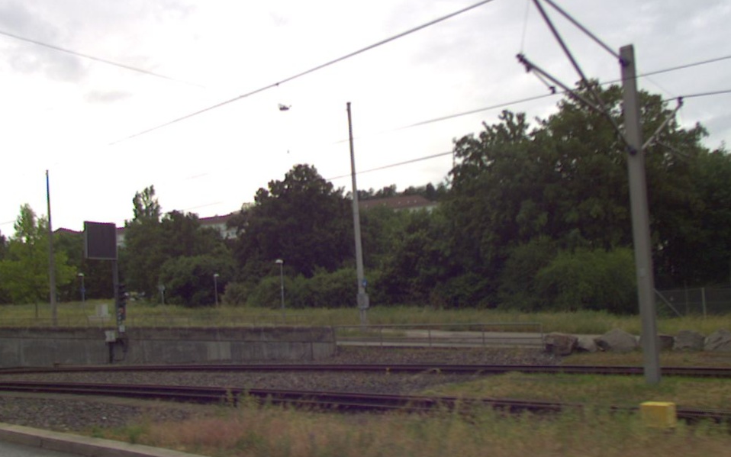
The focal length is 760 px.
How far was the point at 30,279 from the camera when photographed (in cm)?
6062

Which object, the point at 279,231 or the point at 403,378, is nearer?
the point at 403,378

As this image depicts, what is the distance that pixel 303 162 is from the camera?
226 ft

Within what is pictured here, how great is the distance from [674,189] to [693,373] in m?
33.4

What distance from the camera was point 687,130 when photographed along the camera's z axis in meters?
50.9

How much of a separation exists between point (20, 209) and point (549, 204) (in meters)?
42.3

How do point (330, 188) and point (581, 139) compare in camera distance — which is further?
point (330, 188)

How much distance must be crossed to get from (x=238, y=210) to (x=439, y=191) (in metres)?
21.0

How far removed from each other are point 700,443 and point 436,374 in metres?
13.5

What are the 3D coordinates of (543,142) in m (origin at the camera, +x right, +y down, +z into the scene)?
(11.17, -5.18, 49.95)

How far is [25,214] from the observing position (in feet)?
205

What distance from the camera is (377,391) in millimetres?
16030

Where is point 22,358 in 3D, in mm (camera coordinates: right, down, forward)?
(-18260, 6701, 38822)

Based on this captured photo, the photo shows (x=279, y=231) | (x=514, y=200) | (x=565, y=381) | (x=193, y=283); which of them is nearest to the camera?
(x=565, y=381)

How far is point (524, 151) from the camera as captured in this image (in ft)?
165

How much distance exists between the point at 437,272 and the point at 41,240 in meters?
33.4

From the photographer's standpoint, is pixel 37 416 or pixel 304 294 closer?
pixel 37 416

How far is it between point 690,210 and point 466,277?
15.8m

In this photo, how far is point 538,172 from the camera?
161 ft

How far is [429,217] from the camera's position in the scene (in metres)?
55.8

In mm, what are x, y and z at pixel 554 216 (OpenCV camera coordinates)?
(11742, -673, 48984)

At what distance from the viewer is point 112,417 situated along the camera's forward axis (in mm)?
11356

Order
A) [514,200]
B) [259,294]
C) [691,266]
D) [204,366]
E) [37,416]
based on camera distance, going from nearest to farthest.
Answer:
[37,416]
[204,366]
[514,200]
[691,266]
[259,294]
